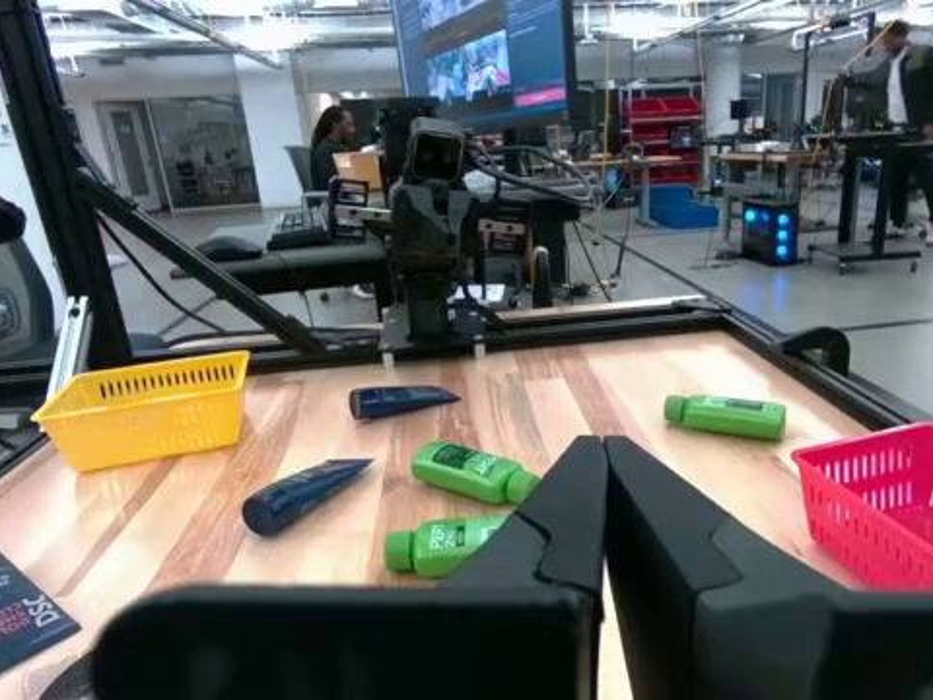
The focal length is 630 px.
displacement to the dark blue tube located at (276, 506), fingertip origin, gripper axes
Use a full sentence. The move that takes the tool tip to the dark blue tube located at (276, 506), in its own frame, is 19.2 cm left, 19.2 cm down and 26.7 cm forward.
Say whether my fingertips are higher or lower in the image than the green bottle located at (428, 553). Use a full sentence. The fingertips are higher in the image.
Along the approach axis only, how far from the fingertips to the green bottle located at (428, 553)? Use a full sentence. The along-axis distance from the fingertips to the green bottle located at (428, 553) works out to 21.3 cm.
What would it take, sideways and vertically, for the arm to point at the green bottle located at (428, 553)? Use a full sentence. To point right at the green bottle located at (428, 553), I need to shift 7.9 cm left and 18.8 cm down.
